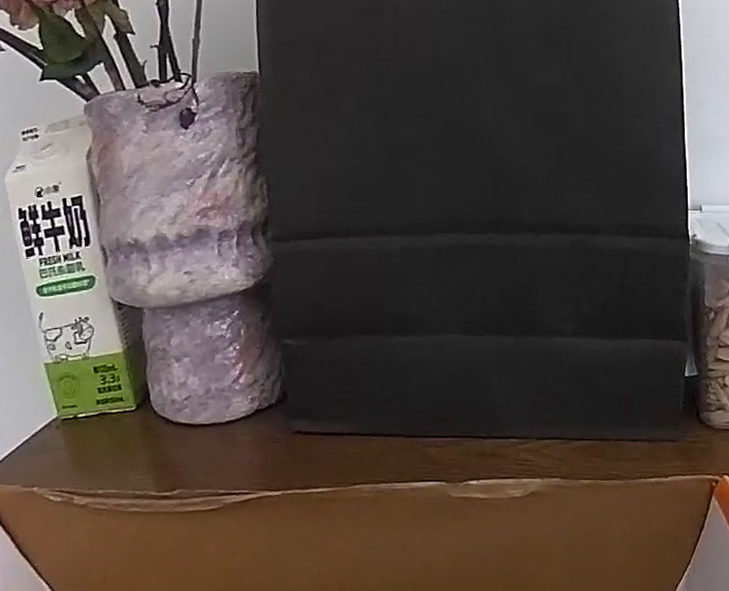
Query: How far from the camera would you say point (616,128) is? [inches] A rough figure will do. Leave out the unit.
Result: 16
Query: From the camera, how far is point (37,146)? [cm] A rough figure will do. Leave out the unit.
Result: 55
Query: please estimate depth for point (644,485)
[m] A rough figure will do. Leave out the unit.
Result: 0.26
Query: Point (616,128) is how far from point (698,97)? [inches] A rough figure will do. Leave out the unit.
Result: 5
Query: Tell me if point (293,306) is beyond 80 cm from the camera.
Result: No.
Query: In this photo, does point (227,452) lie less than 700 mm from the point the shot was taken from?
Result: Yes.
